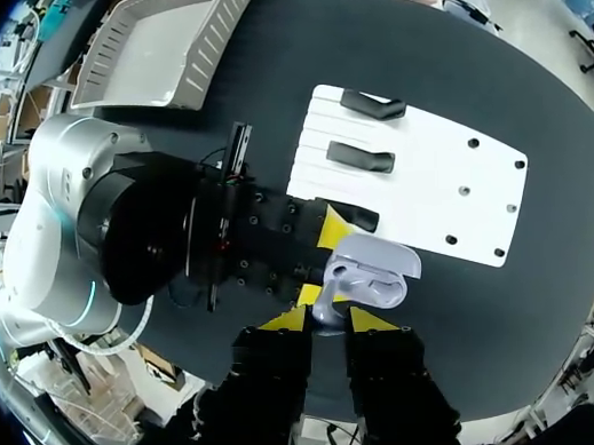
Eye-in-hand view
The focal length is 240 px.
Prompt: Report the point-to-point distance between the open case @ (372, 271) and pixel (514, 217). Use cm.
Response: 26 cm.

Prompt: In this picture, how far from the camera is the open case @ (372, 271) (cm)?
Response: 12 cm.

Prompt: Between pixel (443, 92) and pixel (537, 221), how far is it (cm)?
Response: 23 cm.

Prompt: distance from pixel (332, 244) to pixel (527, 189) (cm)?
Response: 31 cm.

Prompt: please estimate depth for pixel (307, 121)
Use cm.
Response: 26 cm.

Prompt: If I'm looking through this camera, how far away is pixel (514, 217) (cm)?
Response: 22 cm.

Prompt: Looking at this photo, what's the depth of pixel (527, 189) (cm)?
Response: 21 cm.

